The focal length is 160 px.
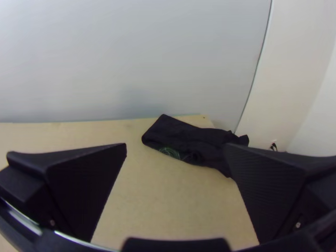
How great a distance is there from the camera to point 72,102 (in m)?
0.553

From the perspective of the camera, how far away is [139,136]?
528 mm

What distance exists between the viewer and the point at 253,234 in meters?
0.282

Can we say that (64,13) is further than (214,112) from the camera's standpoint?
No

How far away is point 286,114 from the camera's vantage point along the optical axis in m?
0.946

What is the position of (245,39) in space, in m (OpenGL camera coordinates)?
(0.322, 0.353, -0.537)

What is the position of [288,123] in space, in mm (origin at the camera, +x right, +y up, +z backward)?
(963, -9, -1030)

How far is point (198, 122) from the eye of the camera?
1.985 feet

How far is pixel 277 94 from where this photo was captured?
2.566 feet

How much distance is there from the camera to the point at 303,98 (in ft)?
2.904

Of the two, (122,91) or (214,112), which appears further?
(214,112)

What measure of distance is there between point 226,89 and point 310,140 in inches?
44.96

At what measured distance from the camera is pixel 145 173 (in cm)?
42.3

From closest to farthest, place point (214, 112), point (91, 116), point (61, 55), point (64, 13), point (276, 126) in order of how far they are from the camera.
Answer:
point (64, 13), point (61, 55), point (91, 116), point (214, 112), point (276, 126)

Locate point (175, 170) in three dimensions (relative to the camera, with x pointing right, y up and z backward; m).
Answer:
(0.020, -0.126, -0.434)

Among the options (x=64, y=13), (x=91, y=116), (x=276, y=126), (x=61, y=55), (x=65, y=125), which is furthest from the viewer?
(x=276, y=126)

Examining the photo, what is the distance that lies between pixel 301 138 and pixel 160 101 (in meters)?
1.423

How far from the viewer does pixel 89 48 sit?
446 mm

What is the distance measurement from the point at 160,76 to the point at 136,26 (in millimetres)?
206

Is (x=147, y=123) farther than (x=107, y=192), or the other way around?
(x=147, y=123)

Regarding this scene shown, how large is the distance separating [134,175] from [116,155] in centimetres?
34.4

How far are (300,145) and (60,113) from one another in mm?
1864

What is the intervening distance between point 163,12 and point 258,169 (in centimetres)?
52.8
